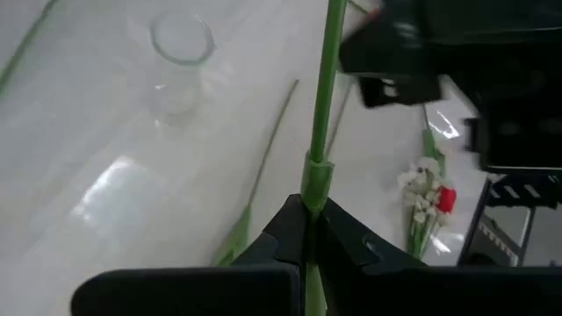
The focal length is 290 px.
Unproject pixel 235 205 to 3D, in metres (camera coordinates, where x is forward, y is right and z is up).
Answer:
(0.342, -0.058, -0.055)

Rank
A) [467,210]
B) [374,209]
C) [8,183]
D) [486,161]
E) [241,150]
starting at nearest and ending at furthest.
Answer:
1. [486,161]
2. [8,183]
3. [241,150]
4. [374,209]
5. [467,210]

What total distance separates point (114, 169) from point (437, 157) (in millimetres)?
507

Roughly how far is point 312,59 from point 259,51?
0.278 feet

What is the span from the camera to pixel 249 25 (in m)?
0.392

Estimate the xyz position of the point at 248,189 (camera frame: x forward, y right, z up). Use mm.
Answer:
(353, -44, -36)

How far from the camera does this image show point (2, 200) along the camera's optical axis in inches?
9.84

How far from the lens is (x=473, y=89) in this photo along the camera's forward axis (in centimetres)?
15.4

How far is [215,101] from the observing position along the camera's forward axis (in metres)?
0.354

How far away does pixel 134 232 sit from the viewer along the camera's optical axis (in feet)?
0.954

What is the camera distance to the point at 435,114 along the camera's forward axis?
21.04 inches

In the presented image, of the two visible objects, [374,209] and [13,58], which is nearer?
[13,58]

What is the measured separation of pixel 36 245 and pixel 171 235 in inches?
4.53

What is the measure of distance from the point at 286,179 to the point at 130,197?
7.27 inches

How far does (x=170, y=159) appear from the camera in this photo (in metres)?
0.319

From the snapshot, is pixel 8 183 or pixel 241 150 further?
pixel 241 150

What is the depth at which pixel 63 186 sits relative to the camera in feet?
0.888

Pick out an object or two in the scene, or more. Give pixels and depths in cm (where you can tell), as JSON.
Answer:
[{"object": "green flower stem", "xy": [324, 96]}, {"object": "leaf joint", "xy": [313, 179], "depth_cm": 8.8}]
